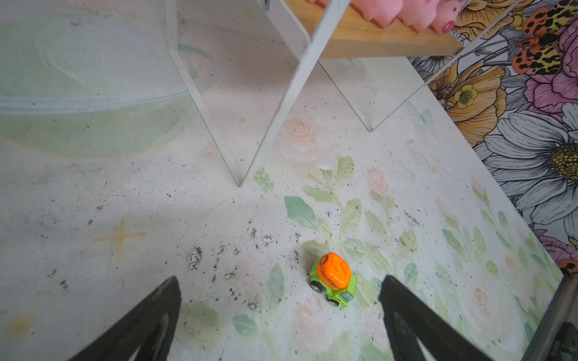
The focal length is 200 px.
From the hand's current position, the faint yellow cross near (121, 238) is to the left.
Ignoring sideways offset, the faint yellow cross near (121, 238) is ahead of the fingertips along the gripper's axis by 6.6 cm.
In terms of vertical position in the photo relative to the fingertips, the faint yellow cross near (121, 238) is further up.
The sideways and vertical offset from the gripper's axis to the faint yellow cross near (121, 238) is 12.9 cm to the left and 3.1 cm down.
